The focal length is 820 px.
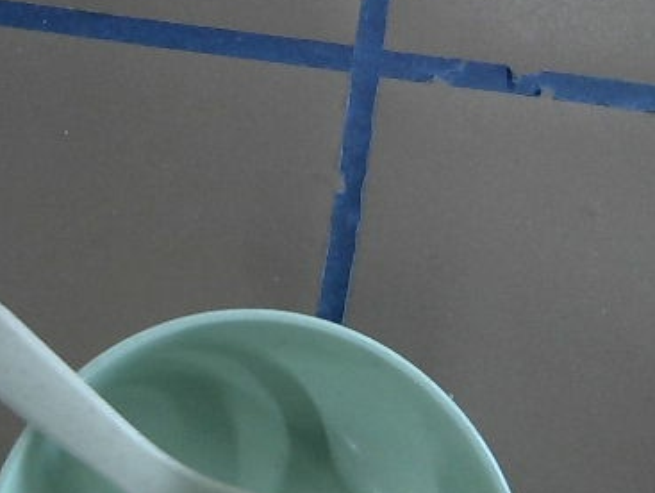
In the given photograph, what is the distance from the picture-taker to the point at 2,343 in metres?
0.229

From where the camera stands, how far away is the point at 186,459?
253 millimetres

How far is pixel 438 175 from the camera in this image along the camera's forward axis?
28.6 cm

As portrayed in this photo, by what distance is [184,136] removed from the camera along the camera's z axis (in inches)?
11.22

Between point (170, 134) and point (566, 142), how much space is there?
0.447 feet

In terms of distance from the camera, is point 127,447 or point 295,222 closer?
point 127,447

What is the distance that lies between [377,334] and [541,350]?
0.054 m

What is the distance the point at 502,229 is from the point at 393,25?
0.265ft

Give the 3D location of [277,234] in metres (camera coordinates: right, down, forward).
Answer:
(-0.017, -0.004, 0.282)

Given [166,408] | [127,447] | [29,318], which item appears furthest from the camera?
[29,318]

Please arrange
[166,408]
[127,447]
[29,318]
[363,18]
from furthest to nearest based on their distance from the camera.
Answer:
[363,18] → [29,318] → [166,408] → [127,447]

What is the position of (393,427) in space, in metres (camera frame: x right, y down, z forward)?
(0.020, 0.055, 0.255)

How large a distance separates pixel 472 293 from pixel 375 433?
58 millimetres

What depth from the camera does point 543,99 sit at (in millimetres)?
293

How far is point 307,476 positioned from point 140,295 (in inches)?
3.19

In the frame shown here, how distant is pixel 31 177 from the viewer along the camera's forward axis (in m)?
0.279

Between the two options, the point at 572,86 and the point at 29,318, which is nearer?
the point at 29,318

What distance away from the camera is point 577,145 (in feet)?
0.953

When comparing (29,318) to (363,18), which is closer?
(29,318)

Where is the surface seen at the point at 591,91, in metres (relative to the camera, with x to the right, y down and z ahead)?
(0.090, -0.053, 0.294)

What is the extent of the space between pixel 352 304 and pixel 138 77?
0.110 m

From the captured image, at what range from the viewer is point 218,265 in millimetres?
279

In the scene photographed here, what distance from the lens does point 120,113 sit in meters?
0.285
